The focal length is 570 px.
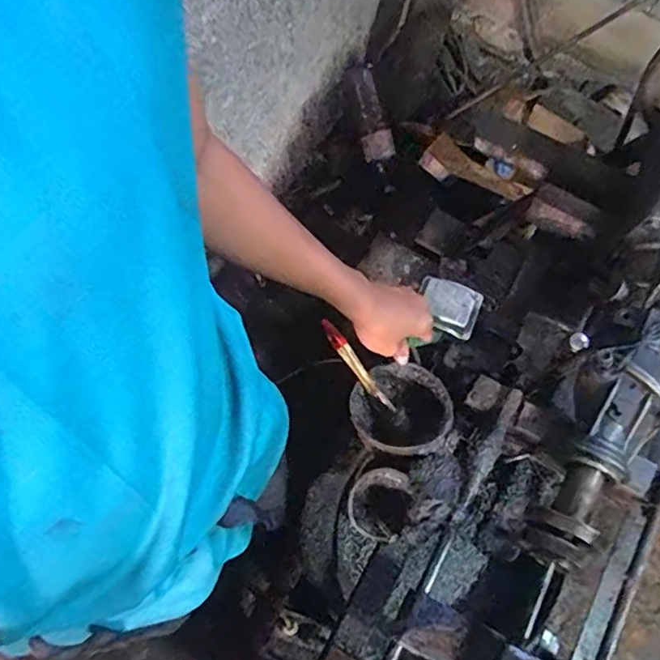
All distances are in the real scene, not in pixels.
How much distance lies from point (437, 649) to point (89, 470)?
1.458 feet

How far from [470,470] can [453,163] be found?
41.39 inches

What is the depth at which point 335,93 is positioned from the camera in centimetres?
158.5

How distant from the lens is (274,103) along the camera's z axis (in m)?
1.284

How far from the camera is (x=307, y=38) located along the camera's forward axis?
1265 mm

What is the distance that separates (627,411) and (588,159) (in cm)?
57.3

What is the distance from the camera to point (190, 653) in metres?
1.134

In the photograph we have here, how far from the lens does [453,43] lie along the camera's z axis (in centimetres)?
174.3

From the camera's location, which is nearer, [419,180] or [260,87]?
[260,87]

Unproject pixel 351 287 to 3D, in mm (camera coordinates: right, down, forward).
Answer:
(22, -42, 573)

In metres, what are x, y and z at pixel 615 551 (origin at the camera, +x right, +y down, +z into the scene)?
(0.378, 0.292, 0.725)

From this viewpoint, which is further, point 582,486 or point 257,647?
point 257,647

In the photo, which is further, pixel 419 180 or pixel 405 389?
pixel 419 180

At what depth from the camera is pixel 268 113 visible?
1279 mm

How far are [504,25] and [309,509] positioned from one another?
154.5 cm

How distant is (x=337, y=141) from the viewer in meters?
1.611

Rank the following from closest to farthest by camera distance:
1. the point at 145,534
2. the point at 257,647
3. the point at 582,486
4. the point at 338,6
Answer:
the point at 145,534 → the point at 582,486 → the point at 257,647 → the point at 338,6

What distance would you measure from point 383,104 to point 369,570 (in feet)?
4.240

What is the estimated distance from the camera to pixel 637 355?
63.8 centimetres

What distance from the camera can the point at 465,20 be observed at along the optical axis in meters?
1.747

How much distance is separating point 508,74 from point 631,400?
4.942ft

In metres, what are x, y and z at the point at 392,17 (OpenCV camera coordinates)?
(0.173, -0.854, 1.586)

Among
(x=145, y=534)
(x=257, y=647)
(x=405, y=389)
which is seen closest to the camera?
(x=145, y=534)
